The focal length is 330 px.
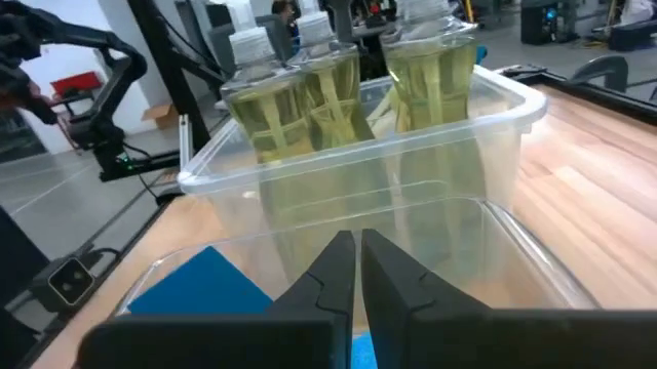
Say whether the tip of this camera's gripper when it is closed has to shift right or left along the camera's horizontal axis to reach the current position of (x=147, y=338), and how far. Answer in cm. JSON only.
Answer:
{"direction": "left", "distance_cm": 2.9}

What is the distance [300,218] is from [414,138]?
9.9 centimetres

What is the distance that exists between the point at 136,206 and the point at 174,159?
2557mm

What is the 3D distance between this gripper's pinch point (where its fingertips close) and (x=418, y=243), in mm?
163

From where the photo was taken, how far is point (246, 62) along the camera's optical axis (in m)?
0.23

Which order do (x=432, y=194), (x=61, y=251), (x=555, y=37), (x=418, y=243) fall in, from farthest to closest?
(x=555, y=37) > (x=61, y=251) > (x=418, y=243) > (x=432, y=194)

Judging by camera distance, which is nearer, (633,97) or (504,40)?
(633,97)

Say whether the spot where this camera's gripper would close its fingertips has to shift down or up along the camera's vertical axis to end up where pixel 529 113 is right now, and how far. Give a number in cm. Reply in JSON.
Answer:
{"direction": "up", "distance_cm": 6.1}

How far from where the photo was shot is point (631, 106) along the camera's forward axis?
456 mm

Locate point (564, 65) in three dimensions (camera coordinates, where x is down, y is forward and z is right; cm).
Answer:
(-129.0, 348.1, 252.6)

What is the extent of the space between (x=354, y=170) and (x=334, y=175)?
0.01 metres

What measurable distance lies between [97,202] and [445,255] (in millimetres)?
3810

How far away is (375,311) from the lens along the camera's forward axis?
0.271 feet

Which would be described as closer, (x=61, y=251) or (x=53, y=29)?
(x=53, y=29)

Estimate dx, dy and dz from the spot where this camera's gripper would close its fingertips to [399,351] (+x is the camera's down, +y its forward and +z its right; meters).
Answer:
(0.014, -0.043, 0.004)

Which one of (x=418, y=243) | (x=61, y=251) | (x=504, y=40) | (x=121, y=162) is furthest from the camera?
(x=504, y=40)

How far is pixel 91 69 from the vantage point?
4375 mm

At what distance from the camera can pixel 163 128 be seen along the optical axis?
5718mm

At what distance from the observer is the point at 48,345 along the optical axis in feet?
1.13

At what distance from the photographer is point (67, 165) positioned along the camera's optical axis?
192.72 inches

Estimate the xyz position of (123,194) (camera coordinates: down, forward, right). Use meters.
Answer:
(0.074, 3.280, -2.005)

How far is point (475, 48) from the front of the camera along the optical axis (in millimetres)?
214

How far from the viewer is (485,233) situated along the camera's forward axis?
25.2 centimetres

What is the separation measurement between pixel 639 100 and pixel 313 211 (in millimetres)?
510

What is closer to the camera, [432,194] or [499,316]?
[499,316]

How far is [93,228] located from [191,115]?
2.62 meters

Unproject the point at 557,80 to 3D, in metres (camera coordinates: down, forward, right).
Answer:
(-0.198, 0.611, 0.432)
